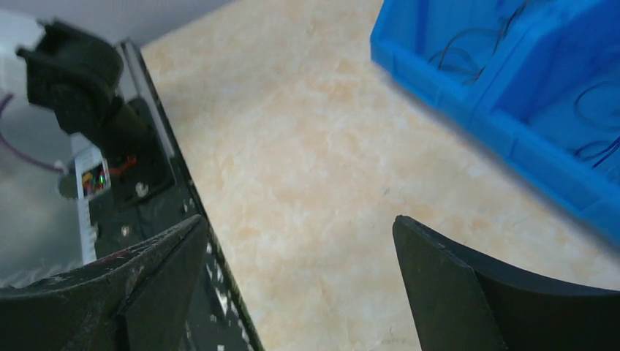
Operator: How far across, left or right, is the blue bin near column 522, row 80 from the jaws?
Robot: right: 17.6 centimeters
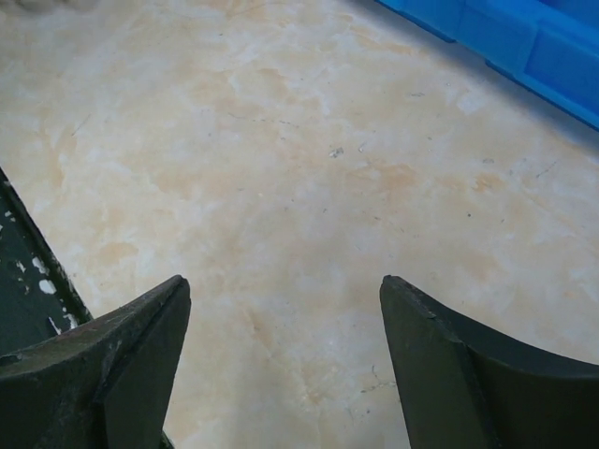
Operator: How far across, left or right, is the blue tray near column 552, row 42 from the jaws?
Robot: right: 12.7 centimeters
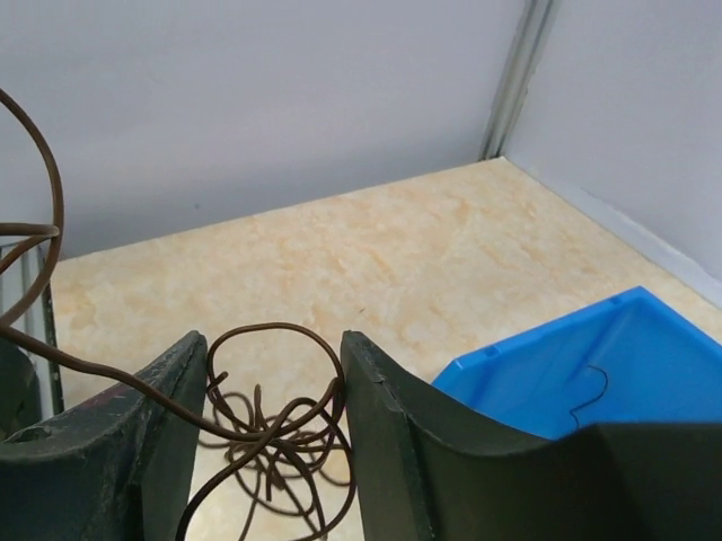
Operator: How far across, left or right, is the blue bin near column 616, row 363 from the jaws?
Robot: right: 30.7 centimeters
